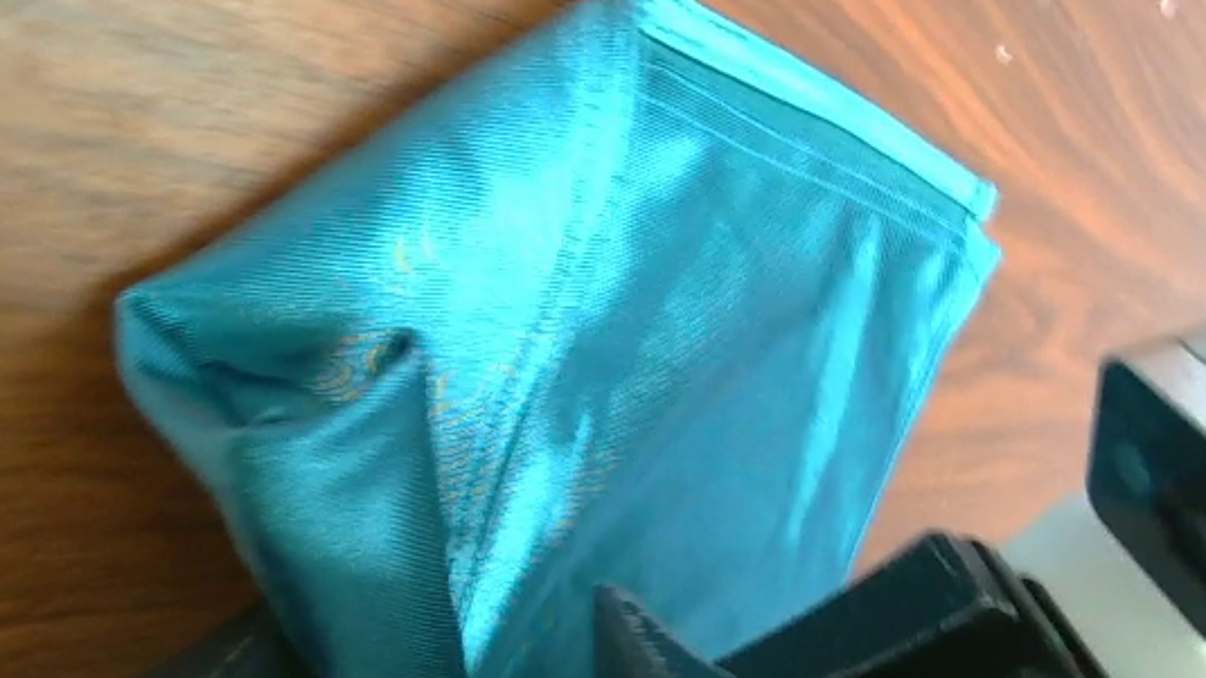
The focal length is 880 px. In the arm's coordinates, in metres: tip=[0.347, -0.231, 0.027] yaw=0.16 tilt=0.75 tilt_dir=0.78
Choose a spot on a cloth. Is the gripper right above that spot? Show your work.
Cloth: at (612, 318)
Where the gripper would land: (450, 605)
Gap right in the picture ~ 0.048 m
Gap up in the picture ~ 0.039 m
Picture right, in the arm's axes = (cos(yaw), sin(yaw)) = (cos(0.16), sin(0.16)) = (0.987, 0.159)
Picture up, in the arm's axes = (-sin(yaw), cos(yaw)) = (-0.159, 0.987)
Move = gap right * picture right + gap up * picture up = 0.048 * (0.987, 0.159) + 0.039 * (-0.159, 0.987) = (0.041, 0.046) m
Goal = tip + move = (0.347, -0.231) + (0.041, 0.046) = (0.388, -0.185) m
Length of the move = sqrt(0.041**2 + 0.046**2) = 0.062 m
Lined up (within 0.02 m)? 0.062 >= 0.02, so no
